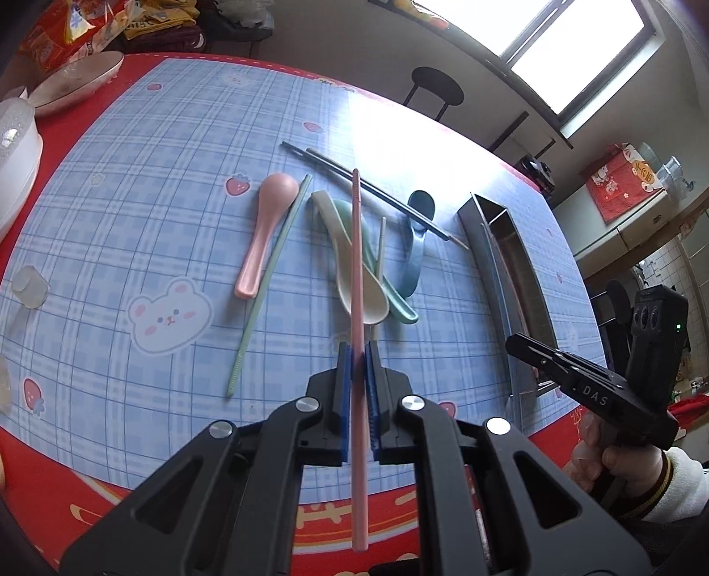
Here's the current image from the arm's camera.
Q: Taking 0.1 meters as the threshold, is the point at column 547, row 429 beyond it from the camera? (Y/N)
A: Y.
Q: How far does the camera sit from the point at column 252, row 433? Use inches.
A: Around 2.8 inches.
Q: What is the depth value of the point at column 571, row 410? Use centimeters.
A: Around 32.4 centimeters.
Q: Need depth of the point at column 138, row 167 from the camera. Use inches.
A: Around 7.7 inches.
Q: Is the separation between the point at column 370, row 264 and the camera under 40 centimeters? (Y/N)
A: Y.
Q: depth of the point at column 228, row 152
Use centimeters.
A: Around 25.1 centimeters.
